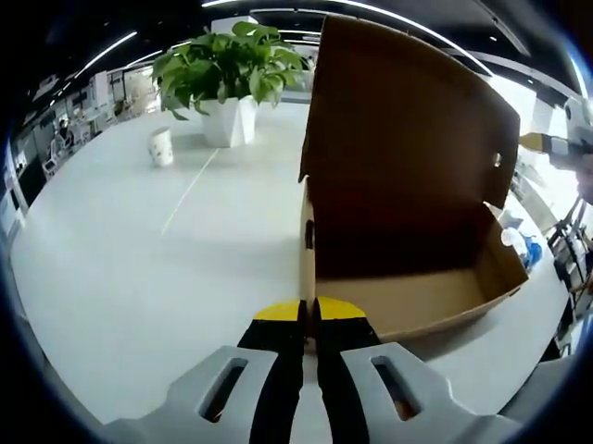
1. The surface at 281,210 vs the surface at 356,287, which is nearer the lens?
The surface at 356,287
2. What is the distance between the camera and the surface at 244,249? Answer in centimeters.
23.7 cm
3. Which of the surface at 167,342 and the surface at 243,226 is at the front, depth-wise?
The surface at 167,342
